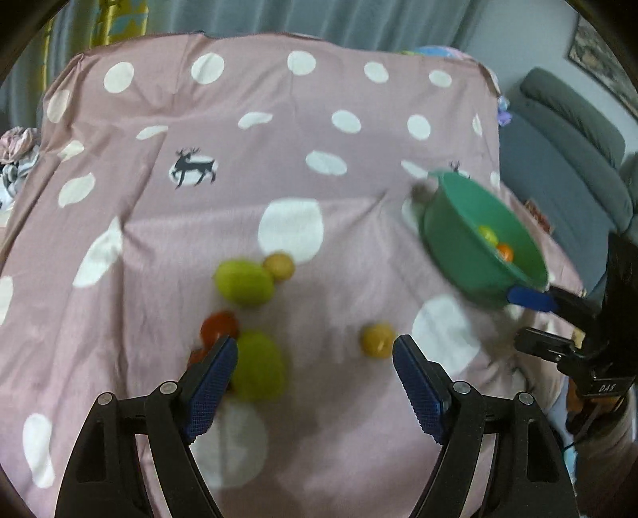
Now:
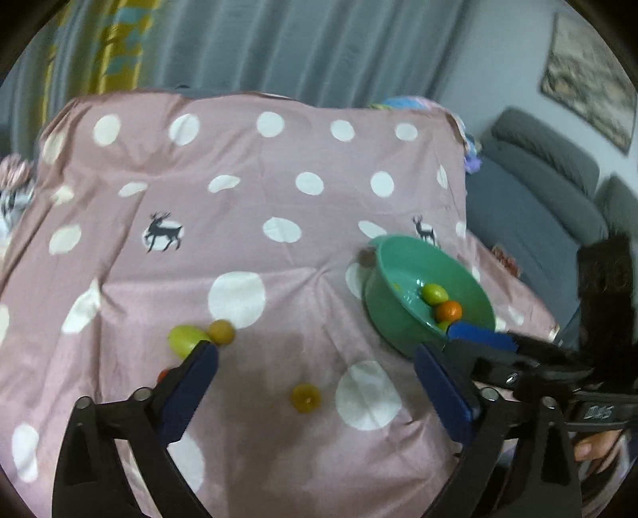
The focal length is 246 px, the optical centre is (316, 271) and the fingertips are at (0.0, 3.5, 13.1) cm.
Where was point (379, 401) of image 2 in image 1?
[457, 342]
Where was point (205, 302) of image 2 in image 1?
[255, 233]
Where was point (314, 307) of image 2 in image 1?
[379, 238]
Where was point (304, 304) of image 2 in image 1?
[368, 235]
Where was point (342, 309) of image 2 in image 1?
[409, 242]
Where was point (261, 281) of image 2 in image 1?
[318, 210]
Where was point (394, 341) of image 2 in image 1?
[461, 281]
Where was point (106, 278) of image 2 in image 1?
[129, 216]
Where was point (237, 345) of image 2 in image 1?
[297, 280]
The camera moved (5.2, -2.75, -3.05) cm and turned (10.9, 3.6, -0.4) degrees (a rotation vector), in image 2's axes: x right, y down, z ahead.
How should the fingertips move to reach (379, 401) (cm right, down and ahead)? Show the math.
Match in image 1: (457, 342)
Lens distortion: too large to triangulate
Depth by eye ≈ 20.7 cm
Right of the camera ≈ 6.0 cm
Down from the camera ≈ 12.5 cm
From the fingertips = (right, down, depth) − fingertips = (6.0, 12.5, 20.7) − (0.0, 3.5, 13.1) = (6.0, 9.0, 7.6) cm
Between the fingers? no
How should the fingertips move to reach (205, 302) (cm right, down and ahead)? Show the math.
Match in image 1: (255, 233)
Lens distortion: too large to triangulate
Depth by eye ≈ 25.2 cm
Right of the camera ≈ -12.3 cm
Down from the camera ≈ 3.4 cm
From the fingertips = (right, down, depth) − fingertips = (-12.3, 3.4, 25.2) − (0.0, 3.5, 13.1) = (-12.3, -0.1, 12.1) cm
Between the fingers? no
